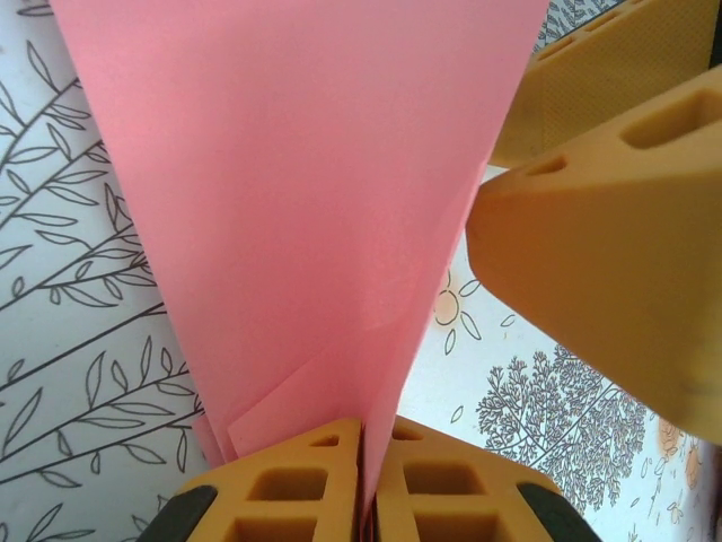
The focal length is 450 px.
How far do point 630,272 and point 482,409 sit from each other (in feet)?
0.281

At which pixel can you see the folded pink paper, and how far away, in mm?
(317, 192), 85 mm

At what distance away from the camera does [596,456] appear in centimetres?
16.2

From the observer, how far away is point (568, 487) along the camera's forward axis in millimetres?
150

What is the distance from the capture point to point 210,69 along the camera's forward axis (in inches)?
2.96

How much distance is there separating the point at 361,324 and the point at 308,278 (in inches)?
0.62

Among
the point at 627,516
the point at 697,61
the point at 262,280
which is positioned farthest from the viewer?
the point at 627,516

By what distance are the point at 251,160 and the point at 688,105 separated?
0.064 metres

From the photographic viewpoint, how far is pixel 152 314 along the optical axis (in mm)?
74

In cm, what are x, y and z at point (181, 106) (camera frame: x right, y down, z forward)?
(-2.9, -2.7, 7.3)

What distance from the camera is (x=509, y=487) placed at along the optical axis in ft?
0.205

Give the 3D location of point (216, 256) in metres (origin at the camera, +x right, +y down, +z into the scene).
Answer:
(-0.024, -0.002, 0.077)

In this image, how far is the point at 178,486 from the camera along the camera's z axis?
0.075 metres

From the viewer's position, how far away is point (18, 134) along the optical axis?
6.4cm

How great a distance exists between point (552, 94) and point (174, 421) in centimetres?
11.4

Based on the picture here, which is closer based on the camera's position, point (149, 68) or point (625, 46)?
point (149, 68)

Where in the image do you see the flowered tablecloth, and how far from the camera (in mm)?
[68, 340], 67 mm

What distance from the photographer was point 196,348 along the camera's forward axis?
0.077 metres

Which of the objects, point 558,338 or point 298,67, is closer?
point 558,338
